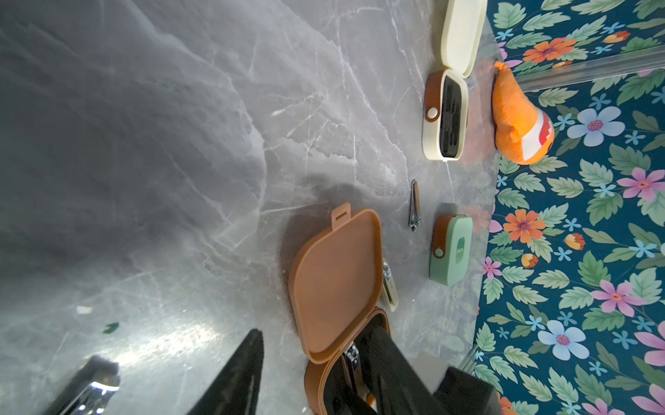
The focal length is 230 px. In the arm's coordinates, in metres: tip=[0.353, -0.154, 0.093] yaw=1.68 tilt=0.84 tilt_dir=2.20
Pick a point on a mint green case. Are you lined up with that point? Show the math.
Mint green case: at (449, 263)
Spot straight below the gripper: (239, 283)
Gap right in the image ≈ 0.319 m
Gap up in the image ≈ -0.051 m (measured parallel to the ground, though from here the point appears above the landing spot)
Image right, in the arm's axes = (cos(yaw), sin(yaw)) = (cos(1.68), sin(1.68)) = (-0.109, 0.994)
Image up, in the arm's axes = (-sin(yaw), cos(yaw)) = (-0.994, -0.109)
Move = gap right × image right + gap up × image up = 0.319 × (-0.109, 0.994) + (-0.051) × (-0.994, -0.109) = (0.016, 0.323) m
New position = tip + move = (0.353, -0.154) + (0.016, 0.323) = (0.369, 0.169) m
Distance to move = √(0.016² + 0.323²) = 0.323 m
Lined up (within 0.02 m)? 0.323 ≥ 0.02, so no
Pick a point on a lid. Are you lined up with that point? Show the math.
Lid: at (336, 277)
Spot straight below the gripper: (239, 283)
Gap right in the image ≈ 0.082 m
Gap up in the image ≈ -0.015 m (measured parallel to the ground, though from here the point appears above the landing spot)
Image right, in the arm's axes = (cos(yaw), sin(yaw)) = (cos(1.68), sin(1.68)) = (-0.109, 0.994)
Image up, in the arm's axes = (-sin(yaw), cos(yaw)) = (-0.994, -0.109)
Move = gap right × image right + gap up × image up = 0.082 × (-0.109, 0.994) + (-0.015) × (-0.994, -0.109) = (0.006, 0.083) m
New position = tip + move = (0.353, -0.154) + (0.006, 0.083) = (0.359, -0.071) m
Distance to move = √(0.006² + 0.083²) = 0.083 m
Lined up (within 0.02 m)? 0.083 ≥ 0.02, so no
